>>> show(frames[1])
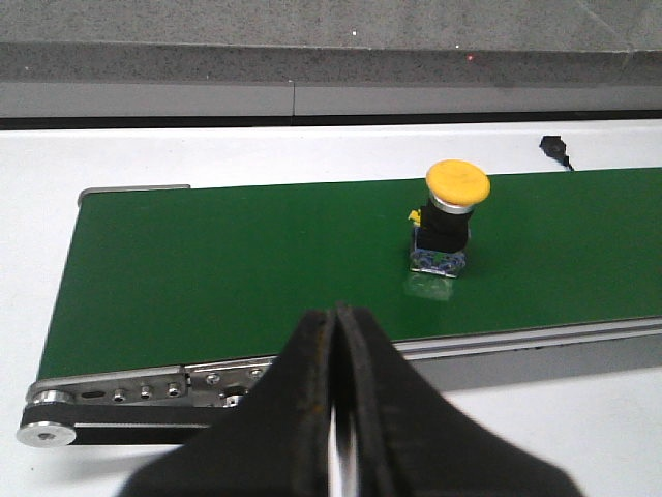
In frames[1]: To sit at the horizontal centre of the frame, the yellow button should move left.
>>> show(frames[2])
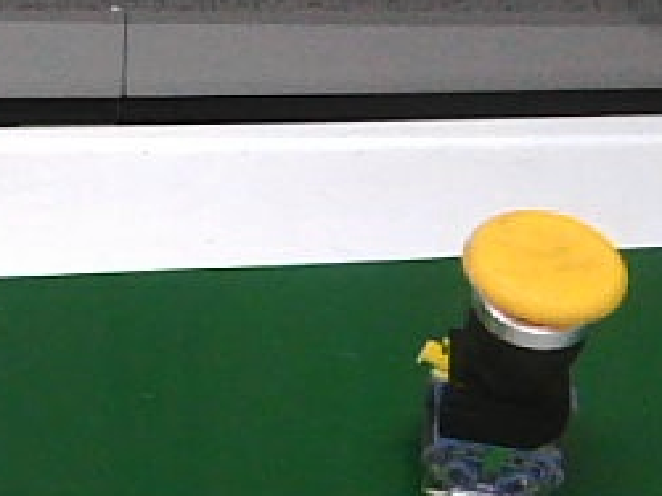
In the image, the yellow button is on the right.
